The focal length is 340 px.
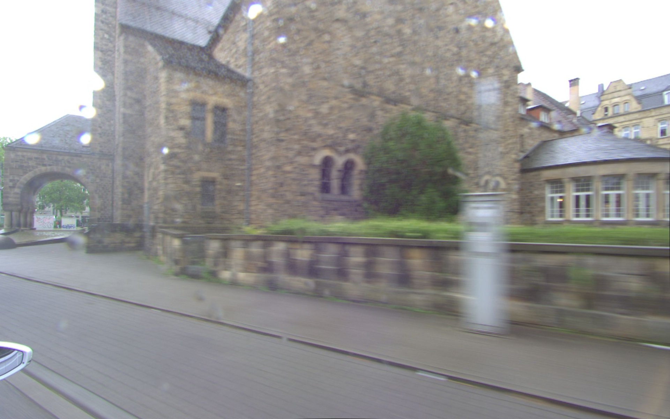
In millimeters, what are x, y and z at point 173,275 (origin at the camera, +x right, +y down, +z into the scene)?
(-4124, 1456, 8758)

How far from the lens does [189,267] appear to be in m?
8.60

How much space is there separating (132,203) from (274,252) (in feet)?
45.0

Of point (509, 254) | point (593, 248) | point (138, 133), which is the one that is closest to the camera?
point (593, 248)

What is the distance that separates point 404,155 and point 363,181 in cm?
243

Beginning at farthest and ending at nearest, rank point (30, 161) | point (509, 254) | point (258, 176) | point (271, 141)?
1. point (30, 161)
2. point (258, 176)
3. point (271, 141)
4. point (509, 254)

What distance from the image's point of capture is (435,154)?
1232 centimetres

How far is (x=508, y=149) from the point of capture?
66.9 ft

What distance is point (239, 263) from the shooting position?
7526 millimetres

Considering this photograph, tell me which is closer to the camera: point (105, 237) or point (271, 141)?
point (271, 141)

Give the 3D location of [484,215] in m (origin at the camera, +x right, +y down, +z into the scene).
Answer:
(1.92, 0.00, 4.40)

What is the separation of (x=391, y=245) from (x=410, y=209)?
692 cm

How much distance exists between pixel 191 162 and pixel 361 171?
6.53 m

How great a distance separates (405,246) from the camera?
581 cm

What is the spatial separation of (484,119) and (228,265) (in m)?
6.11

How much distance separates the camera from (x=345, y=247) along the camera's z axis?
6422 mm

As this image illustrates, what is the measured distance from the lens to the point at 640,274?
4053 millimetres

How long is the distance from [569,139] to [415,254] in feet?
84.9

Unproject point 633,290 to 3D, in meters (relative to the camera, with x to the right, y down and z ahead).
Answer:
(3.55, 0.85, 4.08)

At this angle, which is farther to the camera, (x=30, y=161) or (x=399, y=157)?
(x=30, y=161)

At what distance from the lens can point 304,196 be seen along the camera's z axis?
12628mm

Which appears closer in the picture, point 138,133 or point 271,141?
point 271,141

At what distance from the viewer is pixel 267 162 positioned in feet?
40.4
